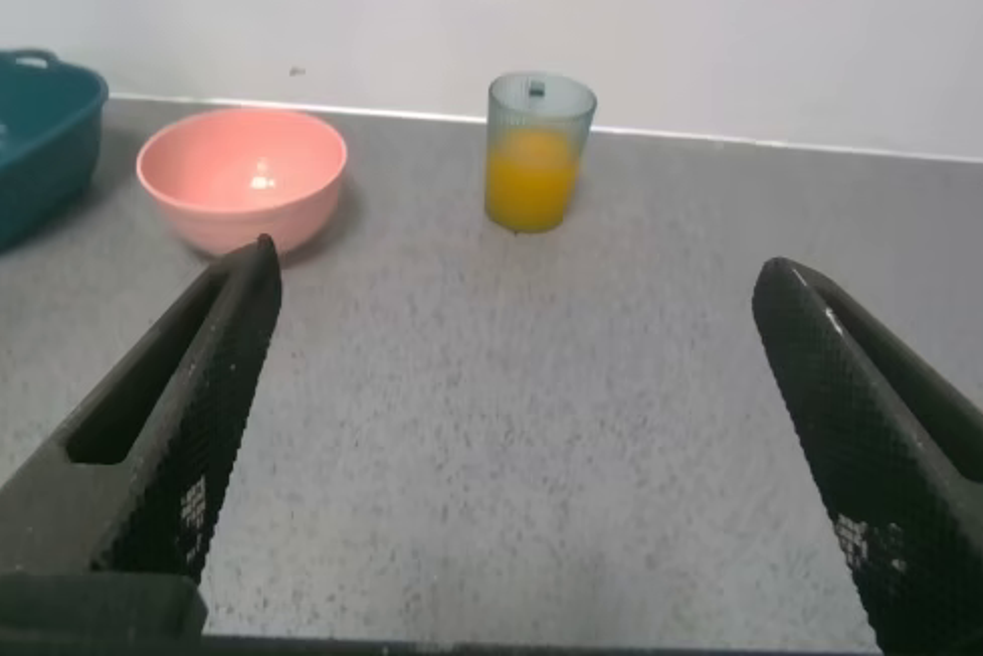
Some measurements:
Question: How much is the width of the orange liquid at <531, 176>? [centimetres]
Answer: My estimate is 6.9 centimetres.

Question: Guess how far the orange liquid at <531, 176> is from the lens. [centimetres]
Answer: Depth: 51.0 centimetres.

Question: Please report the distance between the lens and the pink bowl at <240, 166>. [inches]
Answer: That's 21.1 inches.

